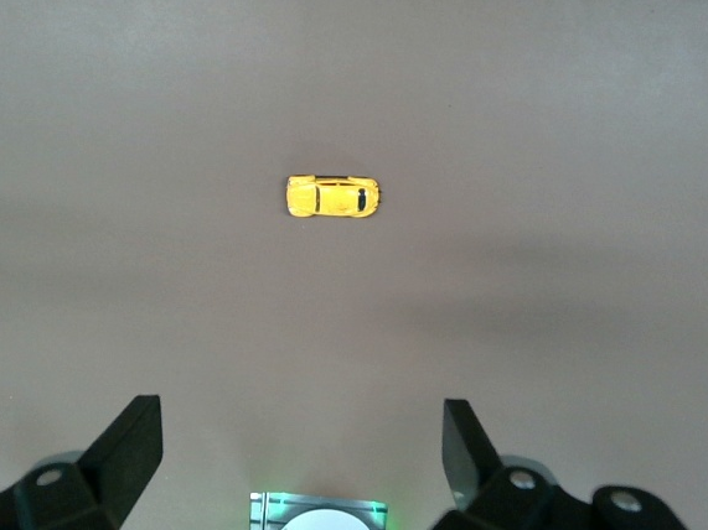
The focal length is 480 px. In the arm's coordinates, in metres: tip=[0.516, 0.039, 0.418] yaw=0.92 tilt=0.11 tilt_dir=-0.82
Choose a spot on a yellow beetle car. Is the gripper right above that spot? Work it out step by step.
Yellow beetle car: pixel (325, 195)
Going straight down, the gripper lands at: (331, 210)
Offset right in the image ≈ -0.007 m
Offset up in the image ≈ 0.017 m
Image right, in the arm's axes = (cos(yaw), sin(yaw)) = (cos(0.92), sin(0.92)) = (0.606, 0.796)
Image up, in the arm's axes = (-sin(yaw), cos(yaw)) = (-0.796, 0.606)
Move = offset right × image right + offset up × image up = -0.007 × (0.606, 0.796) + 0.017 × (-0.796, 0.606) = (-0.018, 0.005) m
Goal = tip + move = (0.516, 0.039) + (-0.018, 0.005) = (0.498, 0.044) m
Distance to move = √((-0.018)² + 0.005²) = 0.019 m
Lined up (within 0.02 m)? 0.019 < 0.02, so yes
